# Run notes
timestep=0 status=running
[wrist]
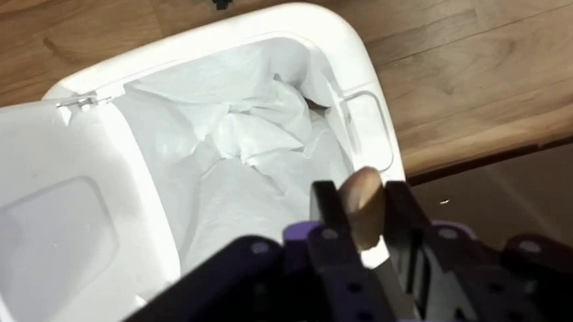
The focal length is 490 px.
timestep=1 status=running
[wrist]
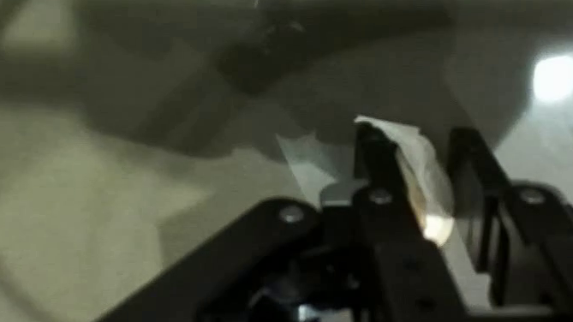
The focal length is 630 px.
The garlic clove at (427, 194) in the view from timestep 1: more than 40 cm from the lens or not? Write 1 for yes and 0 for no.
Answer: 0
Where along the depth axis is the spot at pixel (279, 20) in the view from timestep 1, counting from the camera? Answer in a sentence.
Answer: I'd say 15.9 cm.
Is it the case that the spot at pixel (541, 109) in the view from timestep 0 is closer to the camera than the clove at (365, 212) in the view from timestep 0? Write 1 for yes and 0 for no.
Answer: 0
